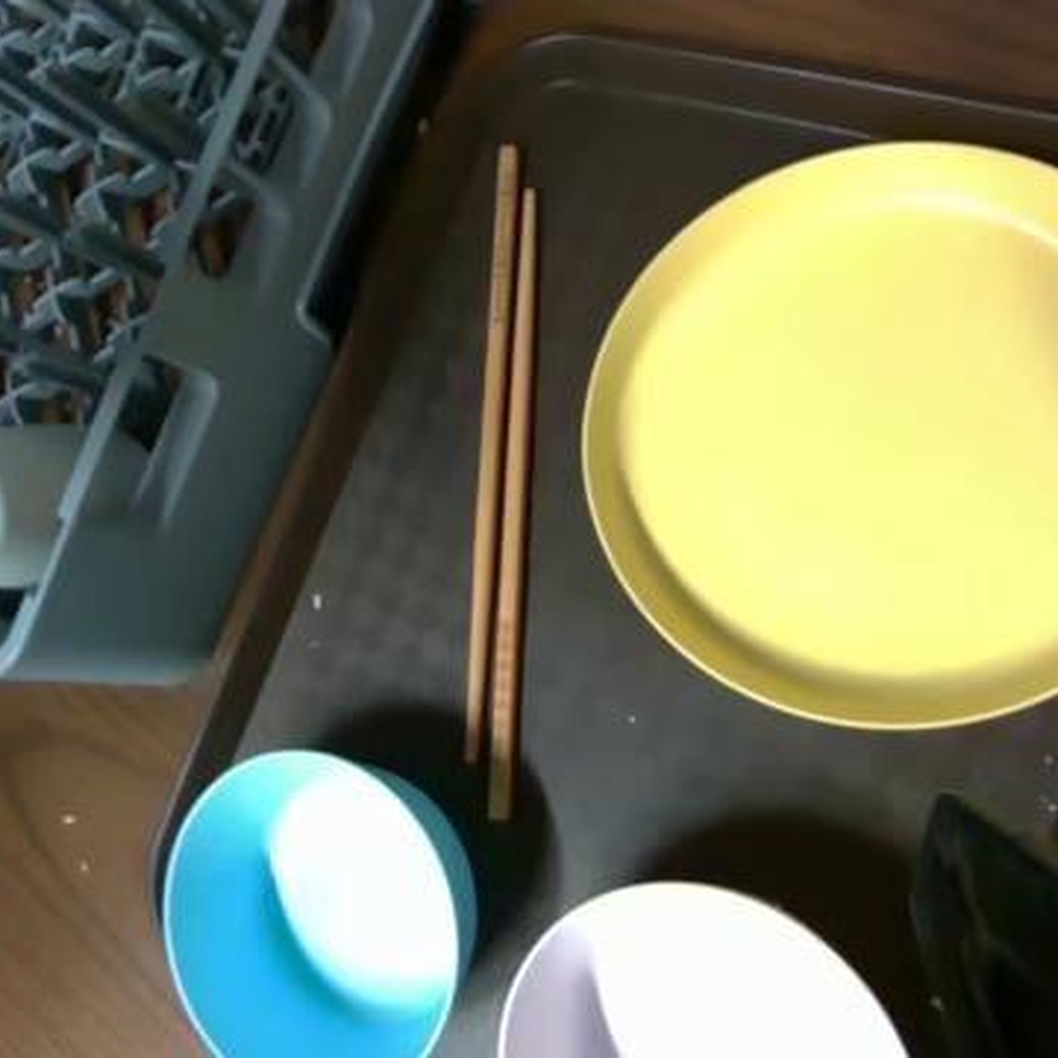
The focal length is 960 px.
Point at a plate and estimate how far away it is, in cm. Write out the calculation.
Pixel: (912, 424)
Edge pixels: (911, 145), (911, 727)
Apparent size = 727 - 145 = 582 px
Physical size ≈ 18.5 cm
Depth = focal length · physical size / apparent size = 960 · 18.5 / 582 = 30.5 cm
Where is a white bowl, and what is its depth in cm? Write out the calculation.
Pixel: (677, 971)
Edge pixels: (521, 969), (850, 969)
Apparent size = 850 - 521 = 329 px
Physical size ≈ 9.6 cm
Depth = focal length · physical size / apparent size = 960 · 9.6 / 329 = 28.0 cm
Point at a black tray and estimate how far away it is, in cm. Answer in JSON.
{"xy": [686, 783], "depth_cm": 32.7}
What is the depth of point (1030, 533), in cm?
29.1
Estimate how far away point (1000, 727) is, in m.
0.290
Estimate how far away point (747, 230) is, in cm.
32.9
